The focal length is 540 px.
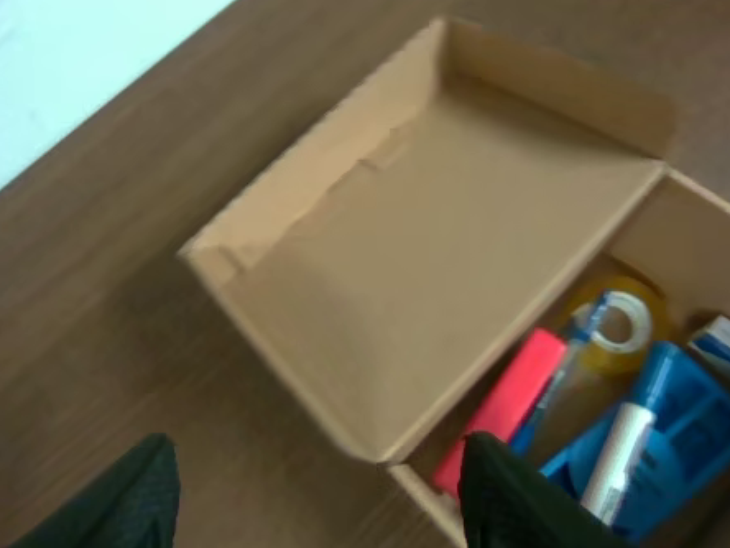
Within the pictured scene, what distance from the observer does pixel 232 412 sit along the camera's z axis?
34.6cm

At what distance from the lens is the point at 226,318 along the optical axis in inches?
14.45

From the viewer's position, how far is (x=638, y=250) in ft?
1.051

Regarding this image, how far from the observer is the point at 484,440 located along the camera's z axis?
0.293ft

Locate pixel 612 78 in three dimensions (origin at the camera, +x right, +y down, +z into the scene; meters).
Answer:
(0.112, -0.089, 0.251)

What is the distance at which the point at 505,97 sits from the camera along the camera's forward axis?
30.5 cm

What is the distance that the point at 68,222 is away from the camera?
410 millimetres

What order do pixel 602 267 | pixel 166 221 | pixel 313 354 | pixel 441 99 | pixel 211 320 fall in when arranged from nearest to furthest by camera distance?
pixel 313 354, pixel 441 99, pixel 602 267, pixel 211 320, pixel 166 221

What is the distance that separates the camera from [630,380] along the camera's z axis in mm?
322

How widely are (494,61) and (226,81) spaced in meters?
0.235

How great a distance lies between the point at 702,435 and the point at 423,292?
0.169 metres

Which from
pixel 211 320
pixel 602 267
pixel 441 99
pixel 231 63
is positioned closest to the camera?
pixel 441 99

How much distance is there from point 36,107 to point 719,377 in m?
0.512

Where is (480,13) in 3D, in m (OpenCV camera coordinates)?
(0.090, -0.204, 0.423)

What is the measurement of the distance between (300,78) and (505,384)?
28.4 cm

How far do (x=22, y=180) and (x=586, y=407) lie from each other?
46.2 cm

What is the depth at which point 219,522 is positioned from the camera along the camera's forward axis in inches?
12.79

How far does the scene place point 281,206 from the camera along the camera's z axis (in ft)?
0.960

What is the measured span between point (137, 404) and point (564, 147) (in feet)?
1.014

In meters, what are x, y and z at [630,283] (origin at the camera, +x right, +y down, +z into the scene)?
(0.156, 0.006, 0.327)

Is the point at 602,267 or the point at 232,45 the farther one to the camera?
the point at 232,45

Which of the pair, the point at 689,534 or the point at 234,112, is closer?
the point at 689,534

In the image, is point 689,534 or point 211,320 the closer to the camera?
point 689,534
